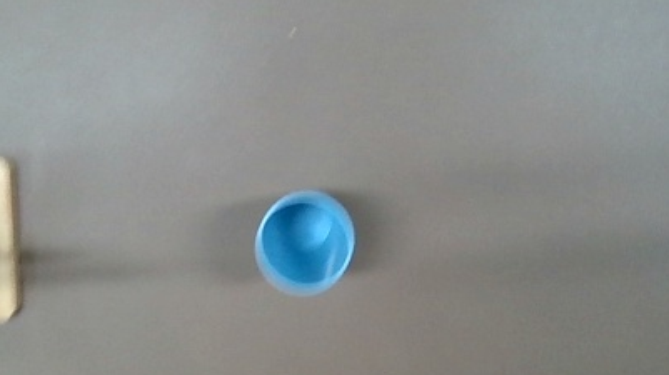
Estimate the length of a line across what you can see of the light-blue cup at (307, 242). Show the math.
Actual span ≈ 8.7 cm
Edge pixels: (256, 242), (354, 242)
Span in the image = 354 - 256 = 98 px
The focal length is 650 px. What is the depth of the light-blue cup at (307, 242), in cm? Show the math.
Depth = focal length · actual span / span in the image = 650 · 8.7 / 98 = 57.7 cm
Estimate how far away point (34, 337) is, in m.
0.653
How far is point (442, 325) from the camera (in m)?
0.643
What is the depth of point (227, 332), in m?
0.648
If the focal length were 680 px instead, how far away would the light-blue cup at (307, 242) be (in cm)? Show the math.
Depth = focal length · actual span / span in the image = 680 · 8.7 / 98 = 60.4 cm
